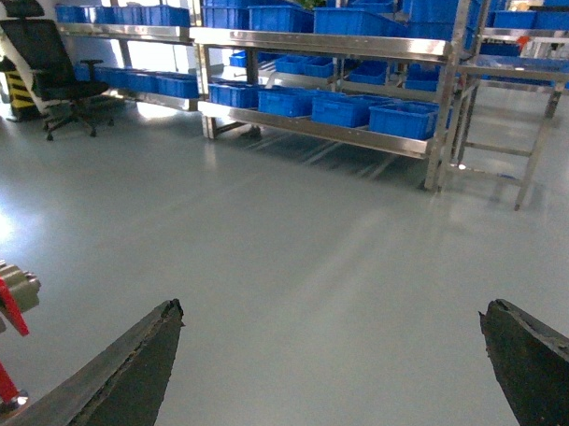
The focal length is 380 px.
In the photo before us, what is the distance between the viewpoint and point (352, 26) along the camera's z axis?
7.307ft

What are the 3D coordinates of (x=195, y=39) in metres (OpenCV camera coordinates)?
(-0.668, -1.309, 2.891)

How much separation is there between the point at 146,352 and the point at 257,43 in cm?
277.4

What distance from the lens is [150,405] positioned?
8.3cm

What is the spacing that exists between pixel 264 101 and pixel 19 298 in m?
2.428

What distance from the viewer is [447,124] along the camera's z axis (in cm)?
242.5

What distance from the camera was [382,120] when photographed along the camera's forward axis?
2.313 m

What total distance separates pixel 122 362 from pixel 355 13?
8.032ft

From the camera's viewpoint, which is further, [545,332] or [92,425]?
[545,332]

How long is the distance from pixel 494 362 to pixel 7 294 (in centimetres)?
56.5

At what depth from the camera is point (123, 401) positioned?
0.235 feet

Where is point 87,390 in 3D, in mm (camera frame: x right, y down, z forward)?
(-35, 32, 67)

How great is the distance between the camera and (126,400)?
2.86 inches

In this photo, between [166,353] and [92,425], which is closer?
[92,425]

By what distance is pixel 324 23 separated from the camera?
2.320m

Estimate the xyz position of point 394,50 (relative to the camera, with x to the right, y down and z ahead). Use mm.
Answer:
(610, -897, 2080)

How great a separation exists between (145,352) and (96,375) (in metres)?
0.010

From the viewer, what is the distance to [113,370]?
71 millimetres

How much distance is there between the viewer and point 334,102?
249.5 cm

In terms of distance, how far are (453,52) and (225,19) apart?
1.552 metres
